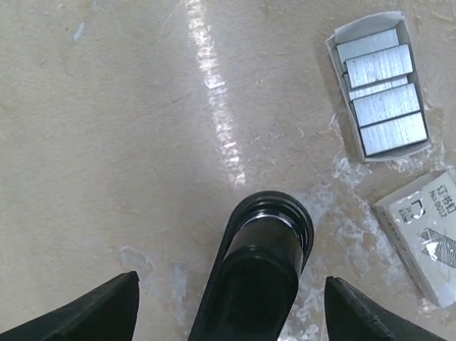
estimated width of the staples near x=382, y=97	3 cm.
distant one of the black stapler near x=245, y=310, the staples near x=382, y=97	The staples.
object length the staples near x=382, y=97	6 cm.
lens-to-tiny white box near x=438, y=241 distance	17 cm.
